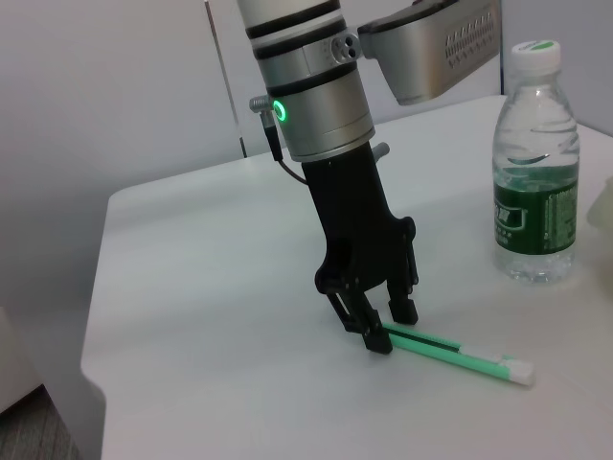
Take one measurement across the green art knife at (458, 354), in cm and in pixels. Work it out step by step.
Actual size ≈ 10.1 cm
Edges: (389, 334), (532, 376)
Apparent size = √((532 − 389)² + (376 − 334)²) = 149 px
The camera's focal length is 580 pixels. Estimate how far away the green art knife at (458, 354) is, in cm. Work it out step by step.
Depth = focal length × actual size ÷ apparent size = 580 × 10.1 ÷ 149 = 39.3 cm
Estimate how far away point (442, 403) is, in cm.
36.8
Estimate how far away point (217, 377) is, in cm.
42.8
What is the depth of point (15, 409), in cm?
151.9
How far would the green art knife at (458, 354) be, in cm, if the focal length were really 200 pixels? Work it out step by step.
Depth = focal length × actual size ÷ apparent size = 200 × 10.1 ÷ 149 = 13.6 cm
